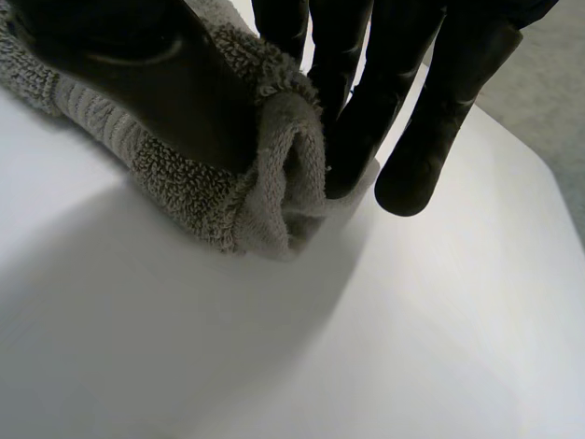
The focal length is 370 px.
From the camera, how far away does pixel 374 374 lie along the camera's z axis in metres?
0.144

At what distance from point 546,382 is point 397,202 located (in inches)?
6.80

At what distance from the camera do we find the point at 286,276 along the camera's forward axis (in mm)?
147

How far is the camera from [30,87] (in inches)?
4.88

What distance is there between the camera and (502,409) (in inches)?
6.79

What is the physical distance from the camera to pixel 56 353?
0.312 ft

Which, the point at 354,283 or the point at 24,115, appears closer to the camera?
the point at 24,115

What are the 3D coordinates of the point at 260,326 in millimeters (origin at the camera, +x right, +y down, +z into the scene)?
(-11, 37, 129)

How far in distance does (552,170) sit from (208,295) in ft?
2.225

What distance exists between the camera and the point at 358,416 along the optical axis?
131 mm

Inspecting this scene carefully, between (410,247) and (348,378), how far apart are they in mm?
95

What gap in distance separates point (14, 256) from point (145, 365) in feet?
0.157

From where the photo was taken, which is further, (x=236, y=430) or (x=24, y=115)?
(x=24, y=115)

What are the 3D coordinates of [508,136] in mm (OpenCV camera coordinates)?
(338, -129, 573)

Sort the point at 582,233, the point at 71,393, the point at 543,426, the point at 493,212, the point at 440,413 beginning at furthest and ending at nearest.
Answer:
the point at 582,233
the point at 493,212
the point at 543,426
the point at 440,413
the point at 71,393

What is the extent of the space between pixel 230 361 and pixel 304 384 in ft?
0.092

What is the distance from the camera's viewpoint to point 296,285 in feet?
0.480

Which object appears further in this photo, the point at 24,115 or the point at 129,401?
the point at 24,115

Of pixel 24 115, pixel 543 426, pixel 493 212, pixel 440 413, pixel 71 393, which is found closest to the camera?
pixel 71 393

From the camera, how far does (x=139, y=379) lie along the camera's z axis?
101mm

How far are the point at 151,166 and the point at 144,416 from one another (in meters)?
0.073

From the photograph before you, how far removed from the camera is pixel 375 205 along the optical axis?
216 millimetres

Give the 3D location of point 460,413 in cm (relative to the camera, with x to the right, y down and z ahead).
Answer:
(7.2, 8.3, 15.7)
